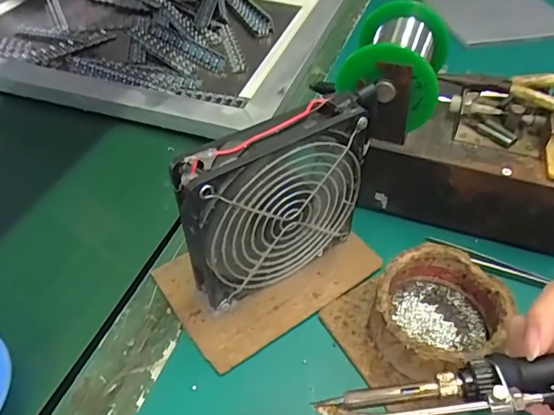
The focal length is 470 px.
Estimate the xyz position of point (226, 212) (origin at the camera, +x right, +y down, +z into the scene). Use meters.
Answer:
(-0.027, 0.003, 0.261)

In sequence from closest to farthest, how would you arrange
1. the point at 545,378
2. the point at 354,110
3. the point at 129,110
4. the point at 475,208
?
the point at 545,378 < the point at 354,110 < the point at 475,208 < the point at 129,110

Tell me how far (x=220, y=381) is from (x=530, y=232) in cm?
25.2

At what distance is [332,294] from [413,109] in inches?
5.58

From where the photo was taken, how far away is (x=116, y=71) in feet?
1.697

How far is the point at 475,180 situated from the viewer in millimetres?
337

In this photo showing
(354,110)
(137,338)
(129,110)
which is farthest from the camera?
(129,110)

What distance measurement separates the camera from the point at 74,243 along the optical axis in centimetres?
37.2

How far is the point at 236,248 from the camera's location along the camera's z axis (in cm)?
28.8

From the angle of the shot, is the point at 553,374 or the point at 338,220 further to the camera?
the point at 338,220

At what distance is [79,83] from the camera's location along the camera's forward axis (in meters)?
0.487

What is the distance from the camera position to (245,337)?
1.021ft

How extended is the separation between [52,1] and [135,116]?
0.306 m

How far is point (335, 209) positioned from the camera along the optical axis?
0.324 metres

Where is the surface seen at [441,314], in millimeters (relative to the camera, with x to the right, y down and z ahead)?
(113, 74, 319)

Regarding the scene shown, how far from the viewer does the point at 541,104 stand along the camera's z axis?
332mm

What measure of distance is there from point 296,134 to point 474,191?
159mm

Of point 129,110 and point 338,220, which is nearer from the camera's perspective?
point 338,220

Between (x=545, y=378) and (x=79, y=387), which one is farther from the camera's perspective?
(x=79, y=387)

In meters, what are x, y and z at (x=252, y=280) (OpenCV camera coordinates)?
(-0.016, 0.049, 0.319)

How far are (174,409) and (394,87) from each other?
246 mm

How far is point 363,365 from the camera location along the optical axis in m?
0.298

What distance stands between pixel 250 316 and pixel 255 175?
0.372 feet
